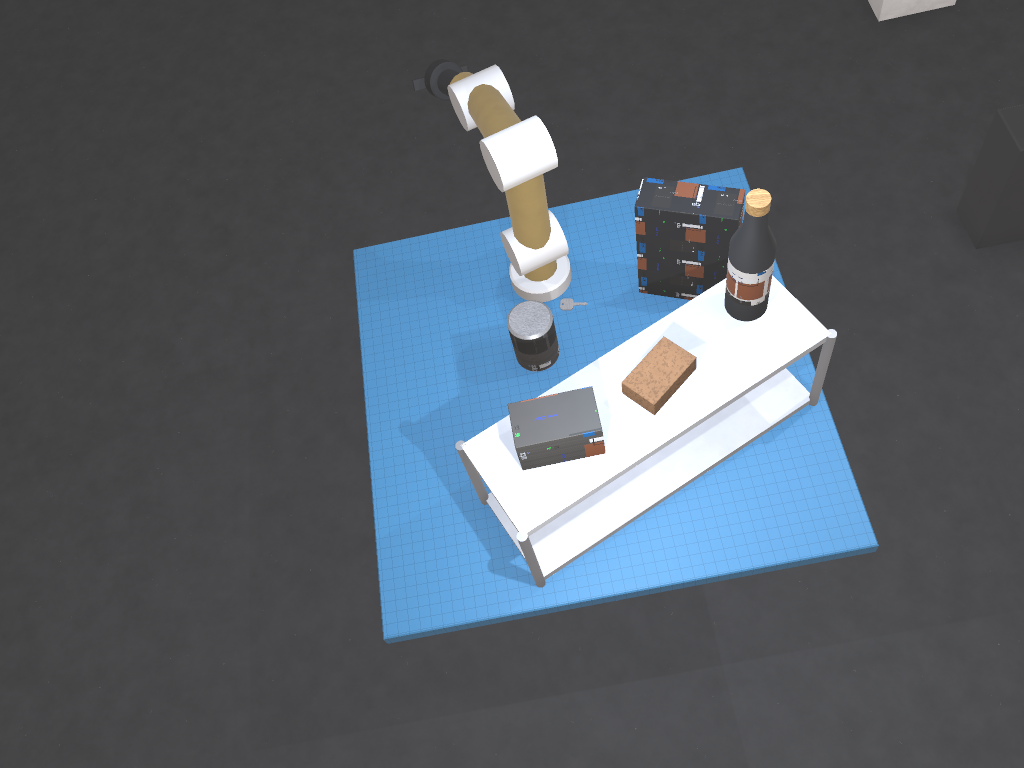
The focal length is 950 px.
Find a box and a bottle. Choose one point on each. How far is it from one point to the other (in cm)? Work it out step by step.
Box: at (684, 235), depth ≈ 145.9 cm
Bottle: at (751, 260), depth ≈ 121.8 cm
Gap across the image ≈ 8.2 cm
Depth gap = 145.9 − 121.8 = 24.1 cm
Straight-line distance = √(gap across the image² + depth gap²) = √(8.2² + 24.1²) = 25.5 cm
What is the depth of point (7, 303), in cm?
273.1
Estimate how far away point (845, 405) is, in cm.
219.7
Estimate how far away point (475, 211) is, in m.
2.641
